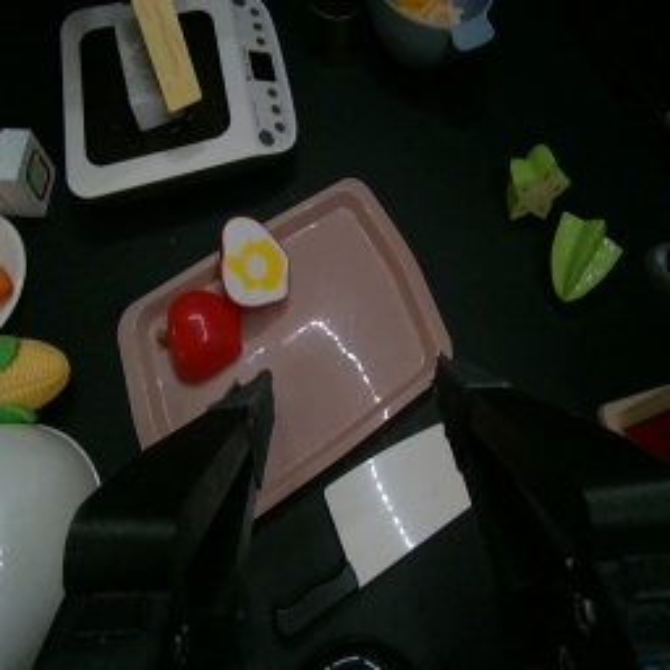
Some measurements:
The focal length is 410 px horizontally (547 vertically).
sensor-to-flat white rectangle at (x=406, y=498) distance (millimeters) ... 294
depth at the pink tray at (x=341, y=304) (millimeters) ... 339
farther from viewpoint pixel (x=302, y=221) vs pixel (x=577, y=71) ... pixel (x=577, y=71)
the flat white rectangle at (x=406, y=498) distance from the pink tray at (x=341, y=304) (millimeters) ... 124
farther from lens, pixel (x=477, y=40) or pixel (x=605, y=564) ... pixel (x=477, y=40)
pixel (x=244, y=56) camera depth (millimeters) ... 371
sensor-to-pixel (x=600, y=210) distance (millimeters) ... 387
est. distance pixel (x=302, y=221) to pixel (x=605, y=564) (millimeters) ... 311
